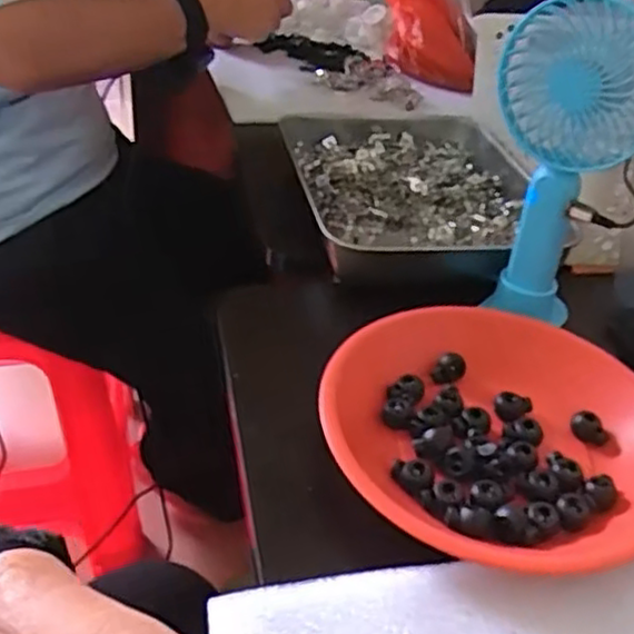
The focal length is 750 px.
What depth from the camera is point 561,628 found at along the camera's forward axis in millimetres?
324

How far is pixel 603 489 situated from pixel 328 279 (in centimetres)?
23.6

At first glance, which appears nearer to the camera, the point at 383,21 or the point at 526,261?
the point at 526,261

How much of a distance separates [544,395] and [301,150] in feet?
1.187

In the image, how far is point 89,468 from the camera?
112.5cm

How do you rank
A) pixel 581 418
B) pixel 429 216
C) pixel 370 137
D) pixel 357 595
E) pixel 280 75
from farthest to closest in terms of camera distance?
pixel 280 75, pixel 370 137, pixel 429 216, pixel 581 418, pixel 357 595

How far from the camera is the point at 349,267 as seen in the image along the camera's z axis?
52.5cm

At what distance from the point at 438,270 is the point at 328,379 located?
0.147m

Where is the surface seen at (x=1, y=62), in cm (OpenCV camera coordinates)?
(-27.9, -22.6, 67.1)

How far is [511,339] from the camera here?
0.472 metres

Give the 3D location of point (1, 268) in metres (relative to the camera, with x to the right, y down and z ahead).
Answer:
(-0.348, -0.054, 0.847)

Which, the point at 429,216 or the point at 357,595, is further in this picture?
the point at 429,216

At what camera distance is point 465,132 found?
0.715m

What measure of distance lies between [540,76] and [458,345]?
17.3 centimetres

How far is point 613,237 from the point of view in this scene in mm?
570

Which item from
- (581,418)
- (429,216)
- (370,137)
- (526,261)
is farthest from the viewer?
(370,137)

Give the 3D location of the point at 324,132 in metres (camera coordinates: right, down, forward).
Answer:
(0.007, -0.174, 0.705)

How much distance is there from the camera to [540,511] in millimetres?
373

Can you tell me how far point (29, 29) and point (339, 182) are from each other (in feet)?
0.964

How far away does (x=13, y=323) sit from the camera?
0.885m

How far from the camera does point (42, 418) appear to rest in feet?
5.049

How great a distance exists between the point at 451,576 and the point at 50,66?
0.570 meters

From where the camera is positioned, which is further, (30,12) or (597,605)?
(30,12)
